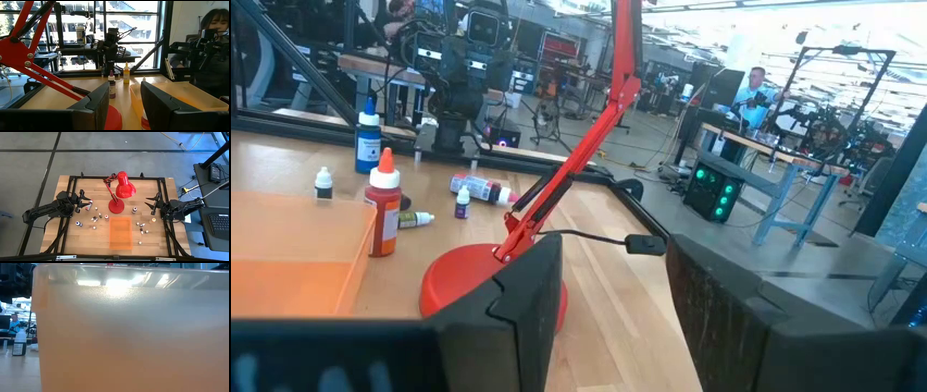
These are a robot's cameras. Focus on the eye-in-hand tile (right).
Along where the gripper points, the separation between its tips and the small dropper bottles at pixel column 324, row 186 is 10 inches.
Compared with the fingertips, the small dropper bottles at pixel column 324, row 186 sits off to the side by 11 inches left.
